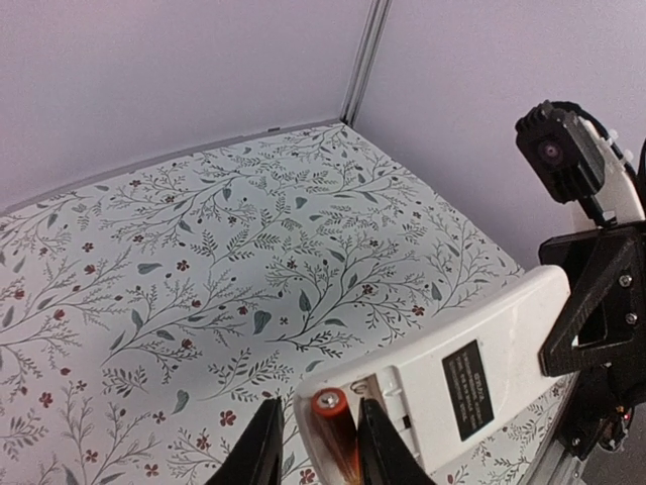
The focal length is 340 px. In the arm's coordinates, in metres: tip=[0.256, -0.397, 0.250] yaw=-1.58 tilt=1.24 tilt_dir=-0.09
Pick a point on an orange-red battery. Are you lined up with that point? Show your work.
Orange-red battery: pixel (330, 409)
Spot straight below the gripper: (321, 416)
Offset right in the picture ≈ 0.002 m
Offset up in the picture ≈ 0.001 m
Picture right, in the arm's axes = (cos(yaw), sin(yaw)) = (cos(-1.58), sin(-1.58)) = (-0.009, -1.000)
Picture up, in the arm's axes = (-sin(yaw), cos(yaw)) = (1.000, -0.009)
Move = offset right × picture right + offset up × picture up = 0.002 × (-0.009, -1.000) + 0.001 × (1.000, -0.009) = (0.001, -0.002) m
Target = tip + move = (0.256, -0.397) + (0.001, -0.002) = (0.257, -0.399) m
Distance to move = √(0.001² + (-0.002)²) = 0.002 m
Lined up (within 0.02 m)? 0.002 < 0.02, so yes
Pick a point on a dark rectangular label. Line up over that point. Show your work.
Dark rectangular label: pixel (462, 366)
Spot straight below the gripper: (321, 416)
Offset right in the picture ≈ 0.049 m
Offset up in the picture ≈ 0.016 m
Picture right, in the arm's axes = (cos(yaw), sin(yaw)) = (cos(-1.58), sin(-1.58)) = (-0.009, -1.000)
Picture up, in the arm's axes = (-sin(yaw), cos(yaw)) = (1.000, -0.009)
Move = offset right × picture right + offset up × picture up = 0.049 × (-0.009, -1.000) + 0.016 × (1.000, -0.009) = (0.016, -0.049) m
Target = tip + move = (0.256, -0.397) + (0.016, -0.049) = (0.272, -0.446) m
Distance to move = √(0.016² + (-0.049)²) = 0.052 m
Already lined up (within 0.02 m)? 0.052 ≥ 0.02, so no
